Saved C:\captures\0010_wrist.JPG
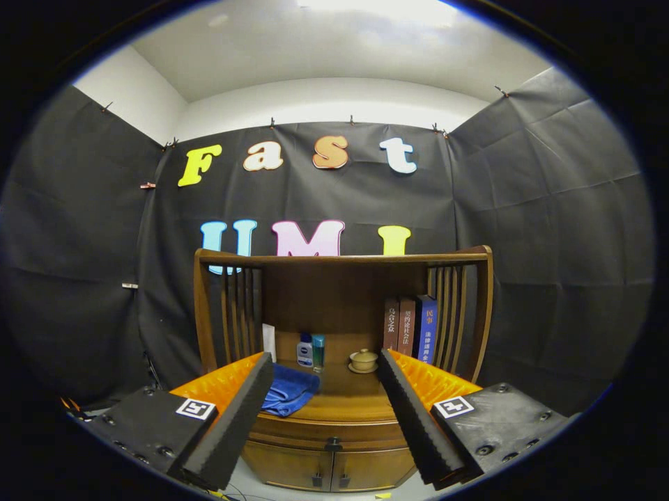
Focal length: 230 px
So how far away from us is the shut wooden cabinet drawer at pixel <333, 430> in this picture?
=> 30.5 cm
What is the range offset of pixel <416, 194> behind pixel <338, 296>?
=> 44.2 cm
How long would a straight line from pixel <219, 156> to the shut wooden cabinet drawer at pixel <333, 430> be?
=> 154.8 cm
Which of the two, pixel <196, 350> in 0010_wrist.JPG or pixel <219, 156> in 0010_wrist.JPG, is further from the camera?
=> pixel <219, 156> in 0010_wrist.JPG
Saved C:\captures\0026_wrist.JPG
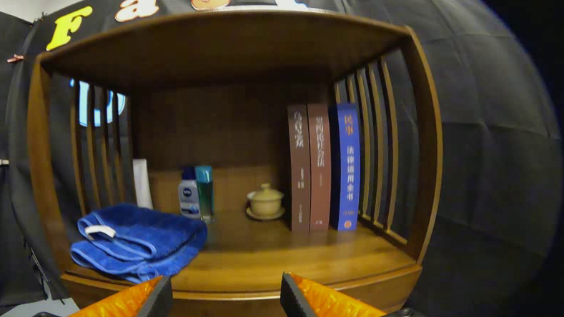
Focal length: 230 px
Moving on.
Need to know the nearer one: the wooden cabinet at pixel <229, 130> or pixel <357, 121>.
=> pixel <357, 121>
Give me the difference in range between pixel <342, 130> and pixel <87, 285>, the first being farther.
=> 23.0 cm
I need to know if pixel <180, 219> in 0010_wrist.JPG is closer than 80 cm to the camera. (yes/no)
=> no
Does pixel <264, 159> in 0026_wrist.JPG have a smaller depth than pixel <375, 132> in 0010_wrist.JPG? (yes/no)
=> yes
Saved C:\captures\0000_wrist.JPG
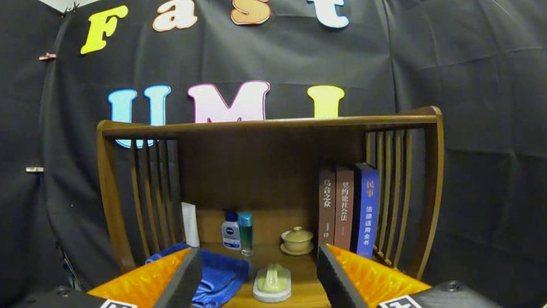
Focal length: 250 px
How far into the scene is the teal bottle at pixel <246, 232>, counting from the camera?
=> 62.6 cm
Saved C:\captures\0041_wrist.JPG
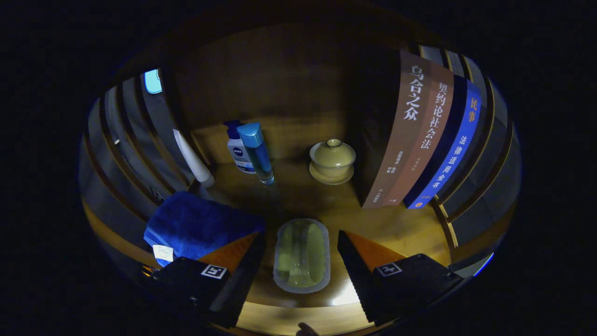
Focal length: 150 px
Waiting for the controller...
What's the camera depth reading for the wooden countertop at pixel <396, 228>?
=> 20.0 cm
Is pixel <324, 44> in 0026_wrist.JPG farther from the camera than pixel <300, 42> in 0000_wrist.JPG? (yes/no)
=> no
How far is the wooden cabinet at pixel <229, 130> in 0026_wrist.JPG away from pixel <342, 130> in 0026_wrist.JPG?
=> 28.0 cm
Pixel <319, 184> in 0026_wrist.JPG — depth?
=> 42.9 cm
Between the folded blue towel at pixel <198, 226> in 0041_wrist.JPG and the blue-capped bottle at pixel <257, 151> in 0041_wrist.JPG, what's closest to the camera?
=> the folded blue towel
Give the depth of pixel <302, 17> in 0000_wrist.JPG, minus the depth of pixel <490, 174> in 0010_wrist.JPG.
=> 16.4 cm
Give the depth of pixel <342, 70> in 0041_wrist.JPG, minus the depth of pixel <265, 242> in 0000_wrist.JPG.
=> -51.3 cm
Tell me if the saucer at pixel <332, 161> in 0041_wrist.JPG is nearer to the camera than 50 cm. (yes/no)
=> yes
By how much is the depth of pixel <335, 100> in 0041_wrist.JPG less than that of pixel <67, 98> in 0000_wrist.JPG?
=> 66.7 cm
